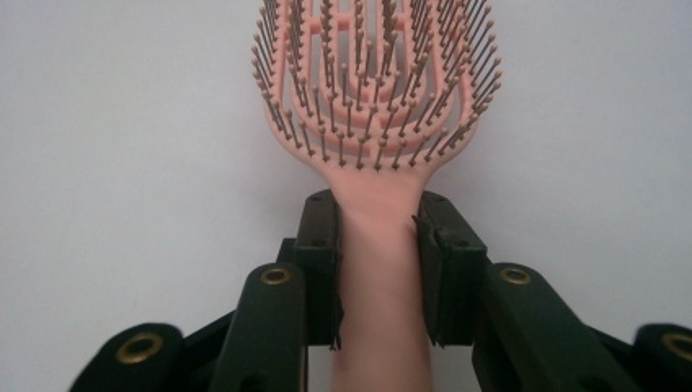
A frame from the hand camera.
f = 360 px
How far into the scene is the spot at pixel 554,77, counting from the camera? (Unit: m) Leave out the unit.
0.156
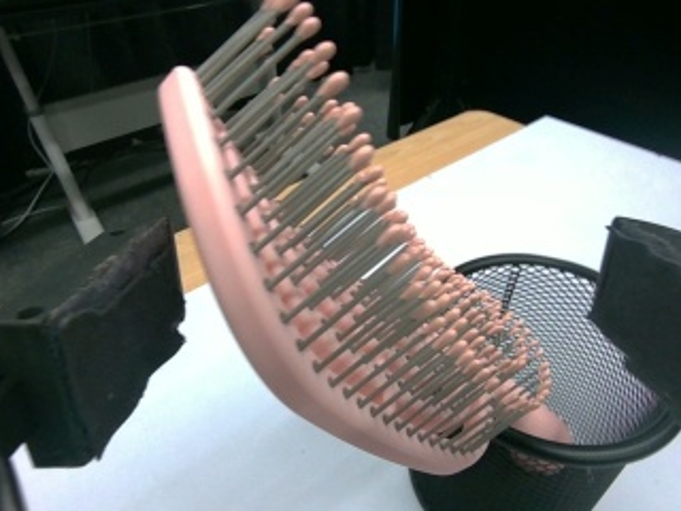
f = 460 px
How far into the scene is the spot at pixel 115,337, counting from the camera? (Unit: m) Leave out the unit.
0.074
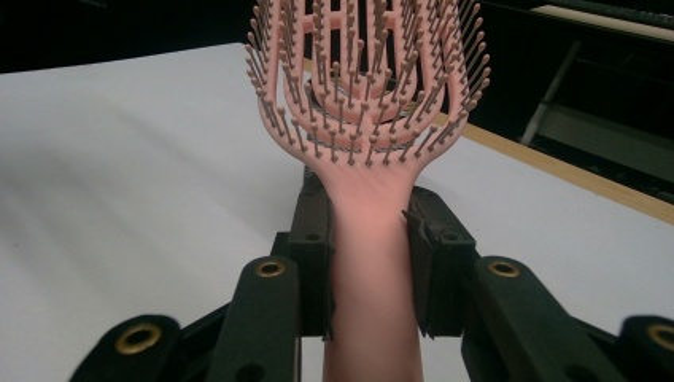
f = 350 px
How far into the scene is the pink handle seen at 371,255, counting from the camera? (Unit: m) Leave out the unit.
0.087
